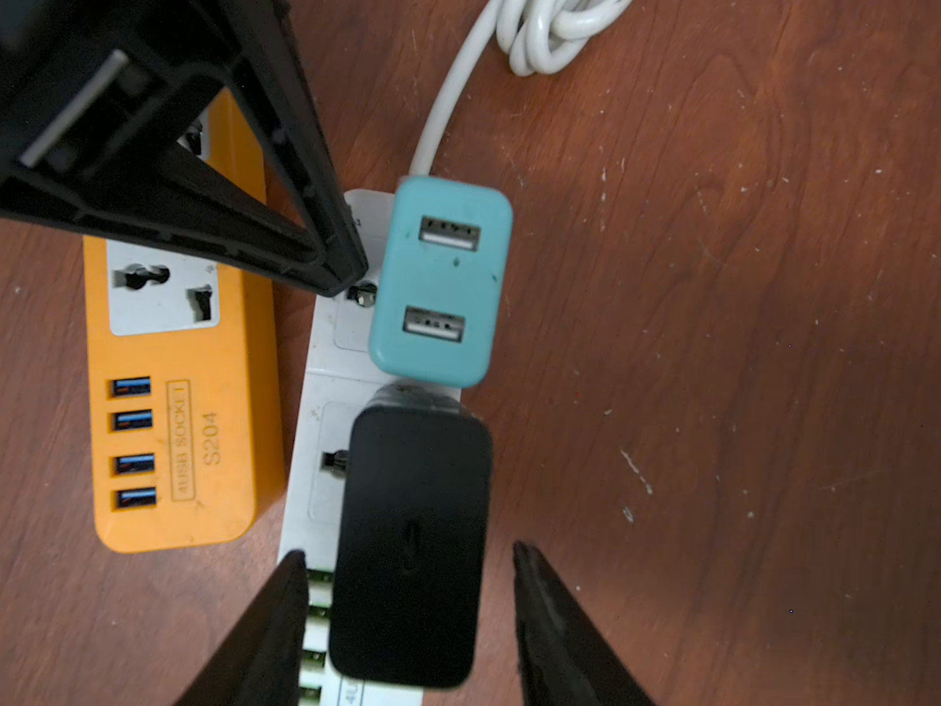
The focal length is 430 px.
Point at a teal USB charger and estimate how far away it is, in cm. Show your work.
Position in the image: (451, 225)
Endpoints: (382, 271), (501, 292)
Size in pixels = √((501 - 382)² + (292 - 271)²) = 121 px
True size ≈ 2.6 cm
Distance = focal length · true size / size in pixels = 430 · 2.6 / 121 = 9.2 cm
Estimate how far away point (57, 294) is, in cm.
16.0
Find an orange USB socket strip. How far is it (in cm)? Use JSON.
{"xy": [183, 371], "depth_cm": 13.1}
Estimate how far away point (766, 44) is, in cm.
17.6
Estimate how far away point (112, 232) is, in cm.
9.0
